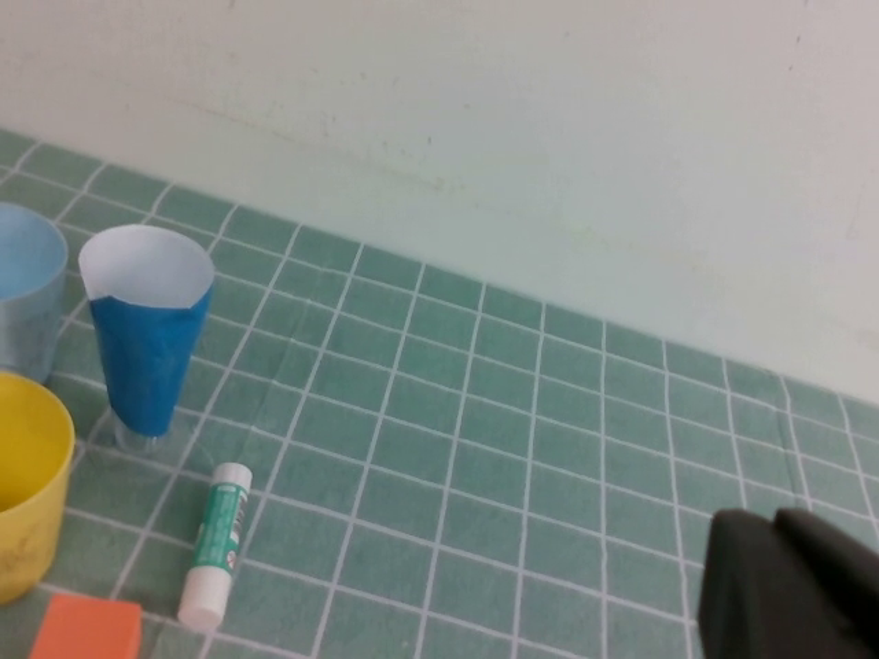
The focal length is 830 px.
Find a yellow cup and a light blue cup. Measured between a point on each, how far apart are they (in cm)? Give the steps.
Yellow cup: at (37, 435), depth ≈ 36.9 cm
Light blue cup: at (32, 240), depth ≈ 43.5 cm
Gap in the image plane ≈ 10.0 cm
Depth gap = 43.5 - 36.9 = 6.6 cm
Total distance = √(gap in the image plane² + depth gap²) = √(10.0² + 6.6²) = 12.0 cm
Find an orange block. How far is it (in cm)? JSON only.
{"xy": [84, 628], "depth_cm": 33.0}
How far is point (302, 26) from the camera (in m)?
0.528
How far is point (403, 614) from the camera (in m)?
0.413
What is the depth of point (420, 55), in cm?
52.9
